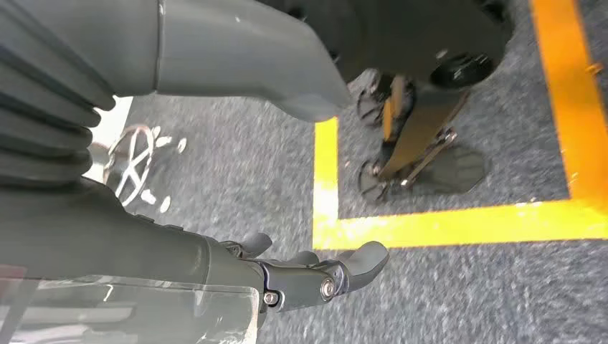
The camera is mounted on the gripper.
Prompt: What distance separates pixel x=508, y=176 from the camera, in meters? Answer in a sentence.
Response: Measured from the camera, pixel x=508, y=176 is 0.629 m away.

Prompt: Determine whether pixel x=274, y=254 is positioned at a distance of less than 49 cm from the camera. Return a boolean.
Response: False

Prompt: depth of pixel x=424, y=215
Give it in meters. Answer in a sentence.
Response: From the lens, pixel x=424, y=215 is about 0.692 m away.

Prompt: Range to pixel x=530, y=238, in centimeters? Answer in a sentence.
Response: The z-distance from the camera to pixel x=530, y=238 is 57.8 cm.

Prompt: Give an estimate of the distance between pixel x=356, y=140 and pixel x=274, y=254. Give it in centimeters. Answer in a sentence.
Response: The distance separating pixel x=356, y=140 and pixel x=274, y=254 is roughly 39.2 cm.

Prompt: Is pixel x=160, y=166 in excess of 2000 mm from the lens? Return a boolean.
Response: False

